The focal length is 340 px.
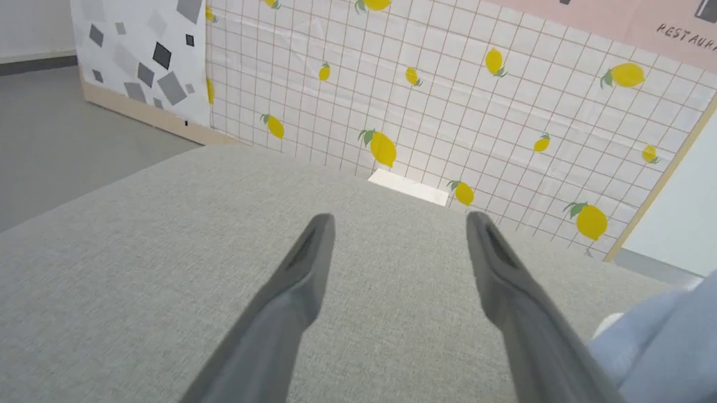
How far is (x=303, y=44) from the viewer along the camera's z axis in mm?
912

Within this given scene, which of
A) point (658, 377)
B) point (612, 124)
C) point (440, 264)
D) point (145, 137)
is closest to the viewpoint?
point (658, 377)

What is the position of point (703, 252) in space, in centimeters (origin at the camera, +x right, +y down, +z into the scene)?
(106.8, 16.0, 93.0)

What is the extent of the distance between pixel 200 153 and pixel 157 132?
3.129 ft

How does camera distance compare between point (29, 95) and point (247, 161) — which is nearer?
point (247, 161)

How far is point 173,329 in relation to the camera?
0.226 meters

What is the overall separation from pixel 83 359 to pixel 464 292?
0.270 metres

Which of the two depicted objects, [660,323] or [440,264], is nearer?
[660,323]

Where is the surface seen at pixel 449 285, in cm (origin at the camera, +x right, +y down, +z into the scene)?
(8.1, 7.5, 29.9)

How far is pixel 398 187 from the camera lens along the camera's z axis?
931mm

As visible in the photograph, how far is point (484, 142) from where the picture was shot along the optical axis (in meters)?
0.859

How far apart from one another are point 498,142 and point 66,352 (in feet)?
2.844

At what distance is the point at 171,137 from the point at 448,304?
1.227m

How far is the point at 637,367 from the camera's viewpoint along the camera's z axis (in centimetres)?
13.1

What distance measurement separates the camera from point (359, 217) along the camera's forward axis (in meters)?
0.369

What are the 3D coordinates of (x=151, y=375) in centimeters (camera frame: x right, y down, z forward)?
(-11.8, 10.0, 19.9)

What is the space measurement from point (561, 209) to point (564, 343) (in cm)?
94.2

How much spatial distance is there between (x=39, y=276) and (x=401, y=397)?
0.876 feet

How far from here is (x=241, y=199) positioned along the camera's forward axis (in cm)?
36.6

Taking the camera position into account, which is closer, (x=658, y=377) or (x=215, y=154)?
(x=658, y=377)

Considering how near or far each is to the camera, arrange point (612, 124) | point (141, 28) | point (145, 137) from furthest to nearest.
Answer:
point (145, 137) → point (141, 28) → point (612, 124)

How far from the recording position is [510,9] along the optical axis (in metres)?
0.713

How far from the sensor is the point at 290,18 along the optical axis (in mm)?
894
